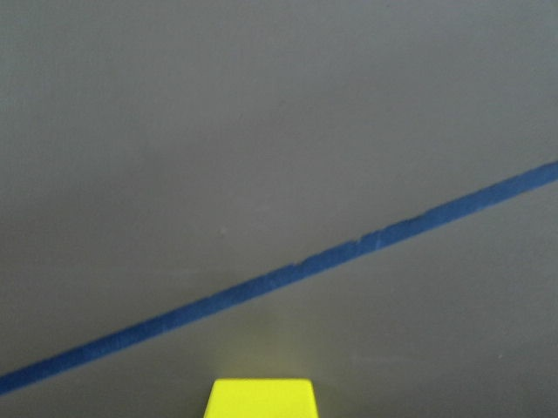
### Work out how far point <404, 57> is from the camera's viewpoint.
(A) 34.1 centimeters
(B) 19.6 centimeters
(B) 19.6 centimeters

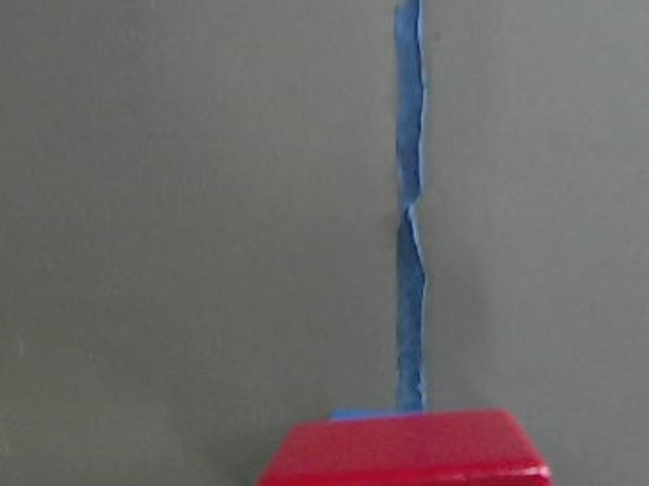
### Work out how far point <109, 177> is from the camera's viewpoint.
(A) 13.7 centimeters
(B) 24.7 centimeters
(B) 24.7 centimeters

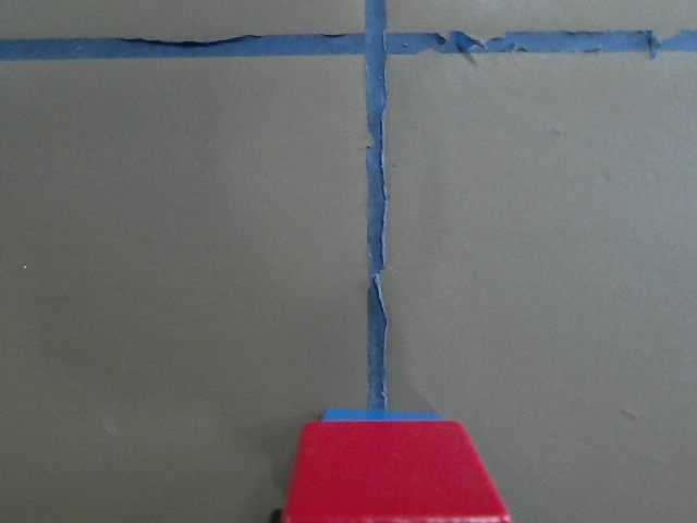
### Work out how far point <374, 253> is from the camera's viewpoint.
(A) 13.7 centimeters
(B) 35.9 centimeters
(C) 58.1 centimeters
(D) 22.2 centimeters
(D) 22.2 centimeters

